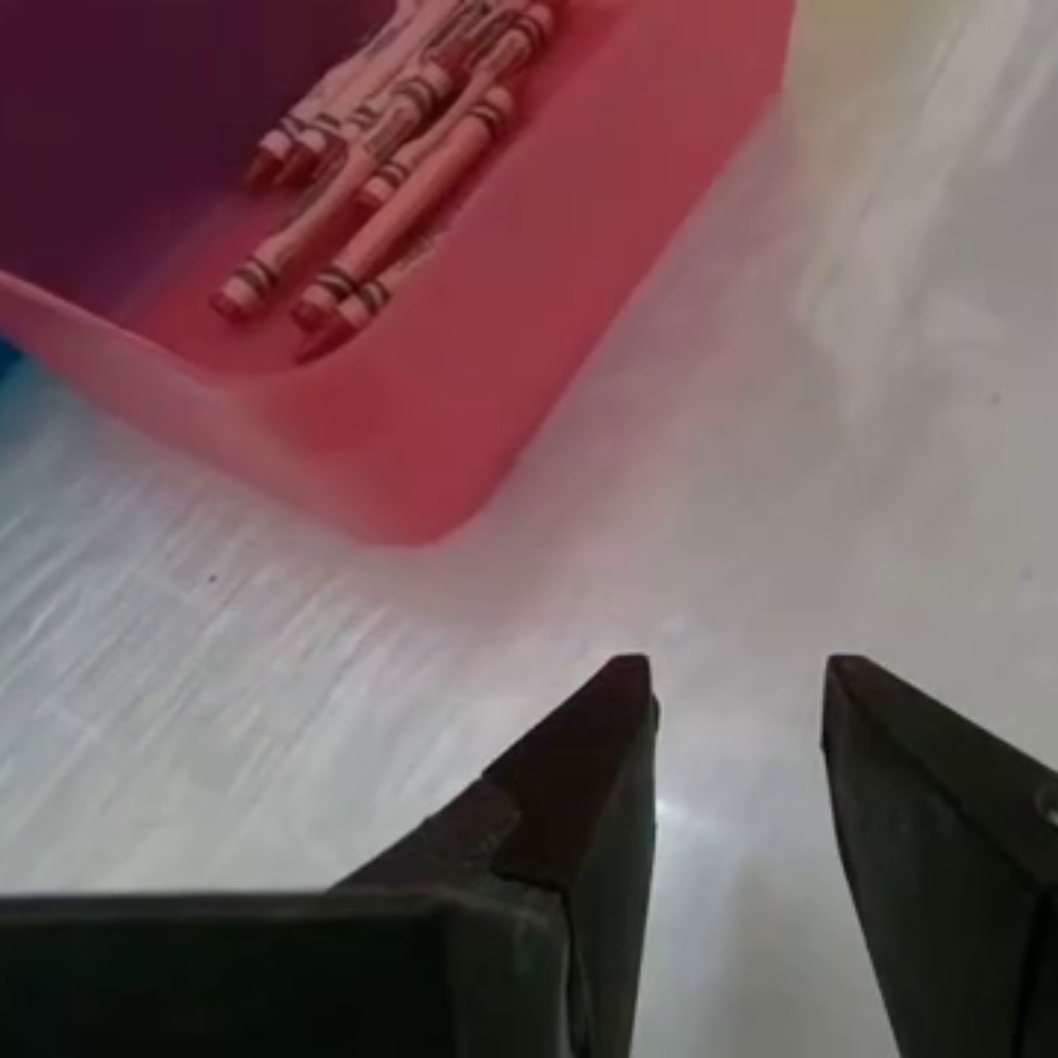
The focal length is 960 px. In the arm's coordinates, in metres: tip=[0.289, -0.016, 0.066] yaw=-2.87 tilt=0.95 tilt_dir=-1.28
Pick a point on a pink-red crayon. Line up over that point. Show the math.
Pink-red crayon: pixel (480, 130)
Going straight down, the gripper lands at: (720, 857)
Offset right in the image ≈ -0.054 m
Offset up in the image ≈ 0.175 m
Image right, in the arm's axes = (cos(yaw), sin(yaw)) = (cos(-2.87), sin(-2.87)) = (-0.963, -0.268)
Image up, in the arm's axes = (-sin(yaw), cos(yaw)) = (0.268, -0.963)
Move = offset right · image right + offset up · image up = -0.054 · (-0.963, -0.268) + 0.175 · (0.268, -0.963) = (0.099, -0.154) m
Goal = tip + move = (0.289, -0.016) + (0.099, -0.154) = (0.388, -0.170) m
Length of the move = √(0.099² + (-0.154)²) = 0.183 m
Lined up to begin with (within 0.02 m)? 0.183 ≥ 0.02, so no
